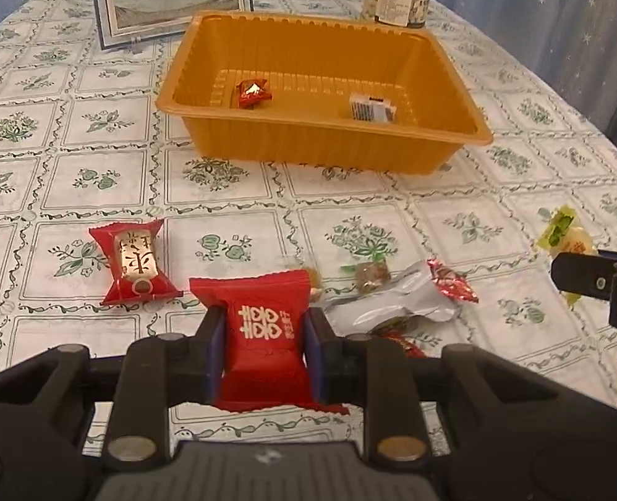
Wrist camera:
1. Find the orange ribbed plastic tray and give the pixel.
(468,130)
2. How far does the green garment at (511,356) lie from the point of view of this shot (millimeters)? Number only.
not in view
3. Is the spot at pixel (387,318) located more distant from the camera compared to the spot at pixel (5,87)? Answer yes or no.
no
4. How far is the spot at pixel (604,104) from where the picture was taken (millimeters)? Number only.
1180
